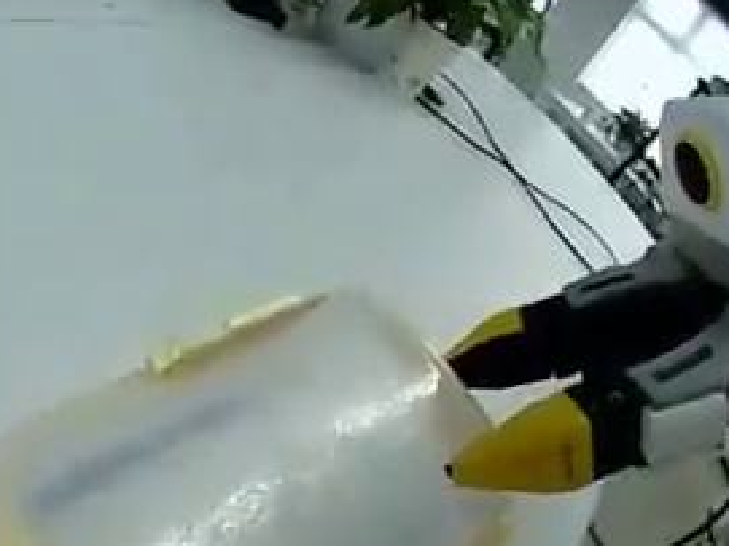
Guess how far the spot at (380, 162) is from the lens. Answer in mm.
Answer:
540 mm.
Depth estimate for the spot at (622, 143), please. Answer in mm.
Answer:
3375 mm.
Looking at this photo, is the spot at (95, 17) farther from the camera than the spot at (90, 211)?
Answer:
Yes.
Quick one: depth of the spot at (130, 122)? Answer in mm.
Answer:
348 mm.
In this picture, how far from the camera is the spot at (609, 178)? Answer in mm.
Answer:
2702 mm.
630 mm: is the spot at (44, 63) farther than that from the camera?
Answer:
No.
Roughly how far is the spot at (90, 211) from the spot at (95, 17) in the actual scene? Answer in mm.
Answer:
287 mm.
